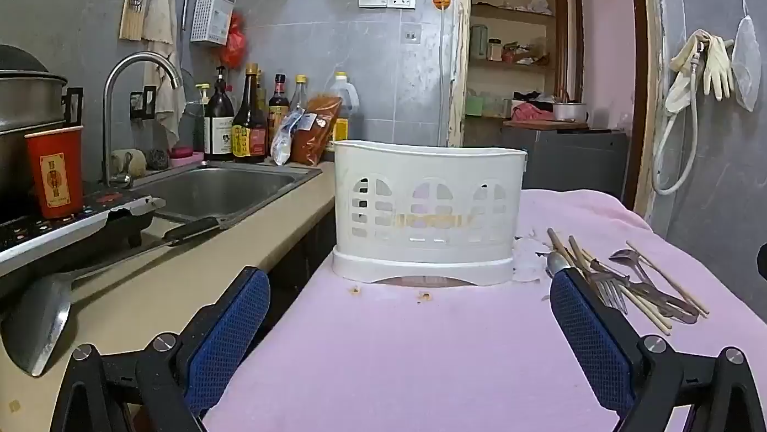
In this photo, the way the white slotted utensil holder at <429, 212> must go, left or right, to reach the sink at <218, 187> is left.
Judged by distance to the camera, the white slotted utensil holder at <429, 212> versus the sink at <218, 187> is closer.
